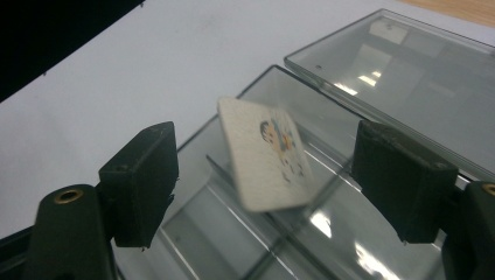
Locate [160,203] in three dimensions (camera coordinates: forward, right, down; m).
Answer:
(0.084, -0.029, 0.021)

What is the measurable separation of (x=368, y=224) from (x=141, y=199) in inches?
4.51

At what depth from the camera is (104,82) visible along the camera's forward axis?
234 millimetres

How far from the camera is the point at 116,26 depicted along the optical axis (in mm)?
278

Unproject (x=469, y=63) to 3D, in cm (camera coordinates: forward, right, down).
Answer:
(17.2, 15.2, -5.2)

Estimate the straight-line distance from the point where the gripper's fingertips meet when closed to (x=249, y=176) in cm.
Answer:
1.4

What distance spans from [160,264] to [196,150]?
0.244 feet

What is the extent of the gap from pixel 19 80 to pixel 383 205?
1.172 ft

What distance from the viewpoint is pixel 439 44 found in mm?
185

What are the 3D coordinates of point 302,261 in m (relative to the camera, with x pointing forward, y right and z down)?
(0.128, 0.028, 0.062)

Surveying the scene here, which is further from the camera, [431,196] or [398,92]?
[398,92]

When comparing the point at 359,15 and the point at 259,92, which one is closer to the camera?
the point at 259,92

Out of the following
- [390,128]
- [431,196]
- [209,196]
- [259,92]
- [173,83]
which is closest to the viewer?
[431,196]

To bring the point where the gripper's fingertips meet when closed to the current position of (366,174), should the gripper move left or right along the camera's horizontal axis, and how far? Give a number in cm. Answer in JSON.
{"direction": "right", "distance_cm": 3.5}

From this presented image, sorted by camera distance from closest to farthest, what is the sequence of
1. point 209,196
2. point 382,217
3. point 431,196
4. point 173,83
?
point 431,196 < point 382,217 < point 209,196 < point 173,83

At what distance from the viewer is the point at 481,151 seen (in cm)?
14.2

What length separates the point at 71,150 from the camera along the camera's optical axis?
0.200 metres

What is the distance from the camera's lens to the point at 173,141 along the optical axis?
0.096m

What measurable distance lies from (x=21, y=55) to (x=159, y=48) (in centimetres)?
18.2

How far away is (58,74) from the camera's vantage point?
252mm

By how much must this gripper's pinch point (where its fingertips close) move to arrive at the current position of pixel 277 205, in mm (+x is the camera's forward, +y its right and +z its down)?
(6, 5, 24)

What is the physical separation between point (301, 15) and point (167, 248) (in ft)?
0.721

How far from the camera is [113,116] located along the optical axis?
0.210 meters

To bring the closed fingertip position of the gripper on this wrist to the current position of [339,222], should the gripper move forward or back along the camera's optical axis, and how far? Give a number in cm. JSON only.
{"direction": "forward", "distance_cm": 2.3}

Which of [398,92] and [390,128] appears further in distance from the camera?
[398,92]

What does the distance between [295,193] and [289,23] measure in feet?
0.545

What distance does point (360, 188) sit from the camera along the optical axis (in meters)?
0.141
